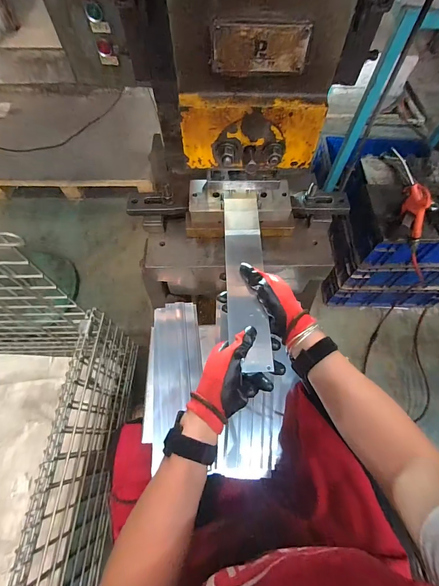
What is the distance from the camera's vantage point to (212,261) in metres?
0.574

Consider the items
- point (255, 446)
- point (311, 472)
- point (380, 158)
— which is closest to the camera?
point (311, 472)

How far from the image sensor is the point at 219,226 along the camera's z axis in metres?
0.552

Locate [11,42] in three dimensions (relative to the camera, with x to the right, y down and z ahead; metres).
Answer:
(-1.004, -1.217, 1.433)

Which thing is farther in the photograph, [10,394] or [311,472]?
[10,394]

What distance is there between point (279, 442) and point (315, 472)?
0.276 ft

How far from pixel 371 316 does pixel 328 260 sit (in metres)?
0.668

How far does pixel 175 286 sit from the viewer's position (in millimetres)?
669

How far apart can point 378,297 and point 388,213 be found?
0.498 metres

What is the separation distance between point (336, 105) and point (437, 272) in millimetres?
1158

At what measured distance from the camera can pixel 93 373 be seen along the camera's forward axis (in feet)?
2.526

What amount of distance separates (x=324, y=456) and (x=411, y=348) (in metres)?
0.877

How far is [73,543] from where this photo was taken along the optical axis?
67.2 centimetres

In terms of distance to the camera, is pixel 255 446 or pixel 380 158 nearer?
pixel 255 446

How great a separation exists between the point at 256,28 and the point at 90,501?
3.077 feet

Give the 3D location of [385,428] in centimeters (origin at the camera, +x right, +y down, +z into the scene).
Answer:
(19.0, 15.3, 34.0)

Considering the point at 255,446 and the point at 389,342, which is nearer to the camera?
the point at 255,446

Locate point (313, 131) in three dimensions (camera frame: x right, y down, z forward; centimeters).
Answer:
(11.4, -19.6, 34.7)

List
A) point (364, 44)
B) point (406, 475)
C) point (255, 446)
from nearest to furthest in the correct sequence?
1. point (406, 475)
2. point (364, 44)
3. point (255, 446)

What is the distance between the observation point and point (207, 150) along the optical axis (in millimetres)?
372

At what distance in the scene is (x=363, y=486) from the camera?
1.446ft

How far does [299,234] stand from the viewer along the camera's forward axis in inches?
22.32

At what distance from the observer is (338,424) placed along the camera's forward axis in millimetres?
382
